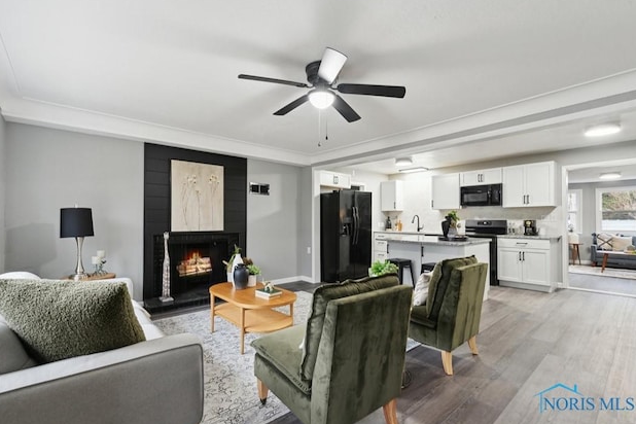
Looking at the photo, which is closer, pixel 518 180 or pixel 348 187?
pixel 518 180

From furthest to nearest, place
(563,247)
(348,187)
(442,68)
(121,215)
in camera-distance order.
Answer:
1. (348,187)
2. (563,247)
3. (121,215)
4. (442,68)

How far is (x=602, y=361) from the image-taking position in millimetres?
2524

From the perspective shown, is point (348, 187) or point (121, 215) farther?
point (348, 187)

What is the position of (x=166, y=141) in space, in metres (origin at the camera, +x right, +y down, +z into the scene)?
(-2.13, -0.99, 4.09)

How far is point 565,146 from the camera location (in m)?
4.86

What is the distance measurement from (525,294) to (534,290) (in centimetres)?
44

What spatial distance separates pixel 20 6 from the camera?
1772mm

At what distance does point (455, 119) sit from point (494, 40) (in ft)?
5.18

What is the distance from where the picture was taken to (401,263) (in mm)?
4580

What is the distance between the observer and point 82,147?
145 inches

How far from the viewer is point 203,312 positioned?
391cm

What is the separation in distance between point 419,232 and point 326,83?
5531 mm

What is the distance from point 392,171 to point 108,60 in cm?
619

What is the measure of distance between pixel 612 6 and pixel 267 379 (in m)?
3.06

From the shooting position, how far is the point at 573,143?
15.3 ft

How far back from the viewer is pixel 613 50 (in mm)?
2157

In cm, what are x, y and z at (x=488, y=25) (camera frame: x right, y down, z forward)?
(111, -122, 191)

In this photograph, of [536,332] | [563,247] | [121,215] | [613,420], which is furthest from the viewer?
[563,247]

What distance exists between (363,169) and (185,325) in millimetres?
5140

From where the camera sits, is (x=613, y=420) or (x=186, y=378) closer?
(x=186, y=378)

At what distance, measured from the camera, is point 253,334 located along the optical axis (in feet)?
10.4

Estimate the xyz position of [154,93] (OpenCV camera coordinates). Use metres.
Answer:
(-1.65, -1.20, 2.96)
